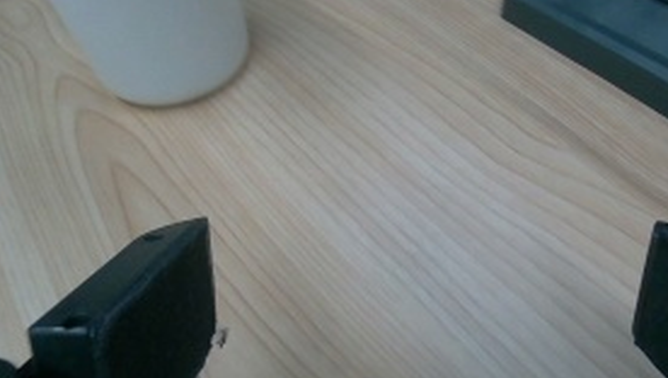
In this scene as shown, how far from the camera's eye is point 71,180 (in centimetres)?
20.1

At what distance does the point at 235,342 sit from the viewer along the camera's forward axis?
0.15 meters

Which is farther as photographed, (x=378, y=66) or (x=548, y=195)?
(x=378, y=66)

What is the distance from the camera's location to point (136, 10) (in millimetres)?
188

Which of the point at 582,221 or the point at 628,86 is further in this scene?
the point at 628,86

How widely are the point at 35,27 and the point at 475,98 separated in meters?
0.22

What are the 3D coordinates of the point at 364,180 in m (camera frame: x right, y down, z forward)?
(0.011, -0.003, 0.185)

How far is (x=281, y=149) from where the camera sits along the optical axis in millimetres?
200

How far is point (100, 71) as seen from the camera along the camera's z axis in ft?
0.70

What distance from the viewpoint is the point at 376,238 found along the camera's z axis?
0.17 meters

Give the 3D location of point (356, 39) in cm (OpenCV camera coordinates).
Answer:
(1.1, -6.6, 24.1)

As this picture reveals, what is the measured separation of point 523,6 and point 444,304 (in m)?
0.14

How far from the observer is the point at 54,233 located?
7.28 inches

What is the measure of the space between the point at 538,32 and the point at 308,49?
100 millimetres

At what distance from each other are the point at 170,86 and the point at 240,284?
9.1cm

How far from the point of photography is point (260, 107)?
217 millimetres

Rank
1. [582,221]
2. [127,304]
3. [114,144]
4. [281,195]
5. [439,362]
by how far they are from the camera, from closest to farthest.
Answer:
1. [127,304]
2. [439,362]
3. [582,221]
4. [281,195]
5. [114,144]

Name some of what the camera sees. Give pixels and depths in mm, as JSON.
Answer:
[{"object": "cup", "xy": [144, 8], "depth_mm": 188}]
